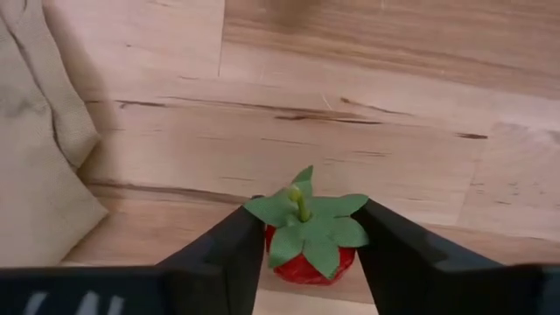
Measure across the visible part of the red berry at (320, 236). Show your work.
Actual size ≈ 3.2 cm
Opposite edges: (291, 183), (341, 274)
Size in the image = √((341 − 291)² + (274 − 183)²) = 104 px
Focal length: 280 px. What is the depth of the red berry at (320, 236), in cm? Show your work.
Distance from the camera = focal length × actual size ÷ size in the image = 280 × 3.2 ÷ 104 = 8.6 cm
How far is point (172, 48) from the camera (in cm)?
10.1
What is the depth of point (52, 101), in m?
0.10
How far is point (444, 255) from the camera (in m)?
0.06
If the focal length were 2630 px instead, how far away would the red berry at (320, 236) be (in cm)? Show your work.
Distance from the camera = focal length × actual size ÷ size in the image = 2630 × 3.2 ÷ 104 = 80.9 cm
